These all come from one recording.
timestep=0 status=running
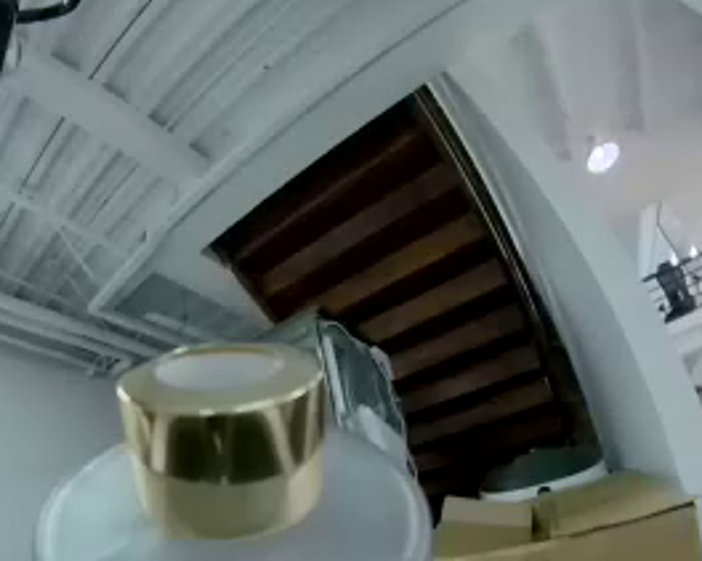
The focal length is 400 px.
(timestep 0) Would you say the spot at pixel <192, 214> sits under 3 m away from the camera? yes
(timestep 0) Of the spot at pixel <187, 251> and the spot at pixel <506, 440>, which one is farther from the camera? the spot at pixel <506, 440>
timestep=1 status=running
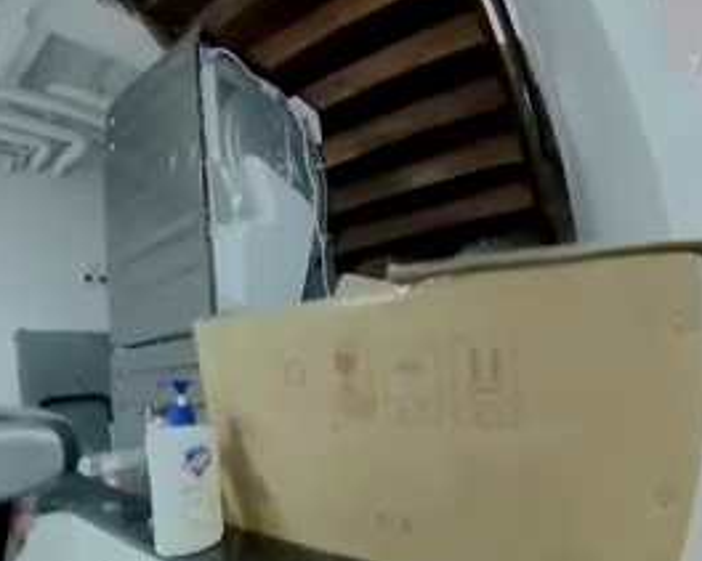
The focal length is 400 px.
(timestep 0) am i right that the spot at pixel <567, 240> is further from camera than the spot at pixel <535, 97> no
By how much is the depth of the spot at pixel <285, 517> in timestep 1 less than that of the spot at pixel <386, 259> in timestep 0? 1.80 m
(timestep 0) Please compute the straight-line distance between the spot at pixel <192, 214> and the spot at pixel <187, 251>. approx. 0.27 m
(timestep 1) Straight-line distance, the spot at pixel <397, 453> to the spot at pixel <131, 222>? approx. 1.04 m
